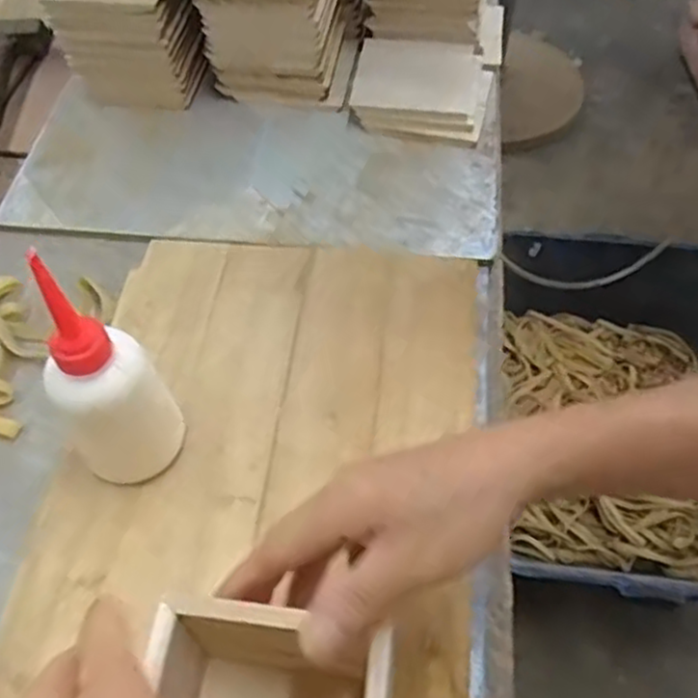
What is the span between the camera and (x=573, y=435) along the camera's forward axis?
319 mm

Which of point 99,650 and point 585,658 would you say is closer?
point 99,650

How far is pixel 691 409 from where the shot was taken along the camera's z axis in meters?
0.320

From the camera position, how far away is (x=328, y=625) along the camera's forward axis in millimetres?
293

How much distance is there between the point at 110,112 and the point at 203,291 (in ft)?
0.774

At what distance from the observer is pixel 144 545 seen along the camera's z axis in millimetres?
431

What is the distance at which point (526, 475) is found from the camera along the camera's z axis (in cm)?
30.5

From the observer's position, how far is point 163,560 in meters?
0.424

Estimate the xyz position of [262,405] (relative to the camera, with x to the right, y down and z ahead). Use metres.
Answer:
(-0.056, 0.037, 0.479)

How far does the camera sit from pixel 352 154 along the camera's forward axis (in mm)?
612

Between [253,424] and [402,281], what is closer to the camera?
[253,424]

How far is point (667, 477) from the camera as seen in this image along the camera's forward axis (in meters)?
0.335

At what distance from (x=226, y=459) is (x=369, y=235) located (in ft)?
0.686

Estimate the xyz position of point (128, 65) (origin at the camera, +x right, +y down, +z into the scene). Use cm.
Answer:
(-18.9, -24.3, 62.0)

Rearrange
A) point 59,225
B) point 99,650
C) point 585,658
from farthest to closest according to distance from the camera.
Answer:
1. point 585,658
2. point 59,225
3. point 99,650

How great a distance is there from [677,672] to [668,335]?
1.762 feet

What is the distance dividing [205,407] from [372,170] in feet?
0.804

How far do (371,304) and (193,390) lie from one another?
0.137m

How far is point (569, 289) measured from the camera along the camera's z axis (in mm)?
1264

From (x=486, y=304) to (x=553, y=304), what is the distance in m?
0.805

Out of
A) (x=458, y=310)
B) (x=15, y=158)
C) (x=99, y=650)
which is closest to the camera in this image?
(x=99, y=650)

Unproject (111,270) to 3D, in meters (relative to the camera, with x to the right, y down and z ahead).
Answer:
(-0.182, -0.060, 0.560)

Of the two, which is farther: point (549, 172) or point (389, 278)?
point (549, 172)
